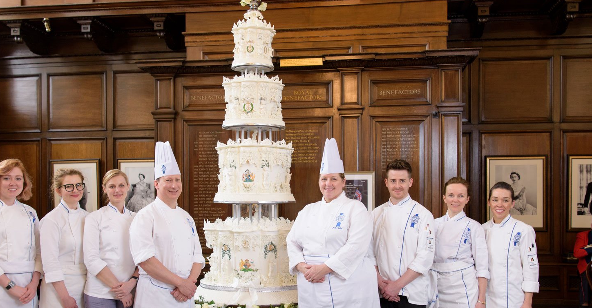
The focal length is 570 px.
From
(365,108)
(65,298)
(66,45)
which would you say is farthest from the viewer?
(66,45)

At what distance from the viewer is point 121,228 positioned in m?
3.97

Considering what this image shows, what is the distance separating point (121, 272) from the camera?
12.9ft

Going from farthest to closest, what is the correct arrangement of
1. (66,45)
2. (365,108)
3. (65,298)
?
1. (66,45)
2. (365,108)
3. (65,298)

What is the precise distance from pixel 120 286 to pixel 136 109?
17.9 feet

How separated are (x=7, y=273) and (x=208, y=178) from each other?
12.8 feet

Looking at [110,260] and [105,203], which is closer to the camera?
[110,260]

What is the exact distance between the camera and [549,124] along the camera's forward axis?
327 inches

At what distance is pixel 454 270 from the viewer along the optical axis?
4.23 m

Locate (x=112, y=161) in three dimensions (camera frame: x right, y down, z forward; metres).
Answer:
(-2.91, 0.12, 8.90)

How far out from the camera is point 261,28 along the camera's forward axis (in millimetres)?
5022

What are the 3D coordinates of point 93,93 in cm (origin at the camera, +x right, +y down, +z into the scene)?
(-327, -98, 901)

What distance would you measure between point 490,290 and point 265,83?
2467 millimetres

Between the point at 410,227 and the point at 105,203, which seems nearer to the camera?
the point at 410,227

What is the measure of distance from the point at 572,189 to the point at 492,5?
2.86 metres

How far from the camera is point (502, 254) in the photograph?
4.20 m

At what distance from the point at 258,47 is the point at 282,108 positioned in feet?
8.54

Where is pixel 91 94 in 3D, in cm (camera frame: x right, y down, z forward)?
(-329, -97, 901)

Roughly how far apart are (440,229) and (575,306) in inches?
199

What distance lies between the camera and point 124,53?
29.3 feet

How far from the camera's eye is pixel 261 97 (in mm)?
4986

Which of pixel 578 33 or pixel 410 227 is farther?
pixel 578 33

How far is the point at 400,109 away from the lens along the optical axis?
7.34m
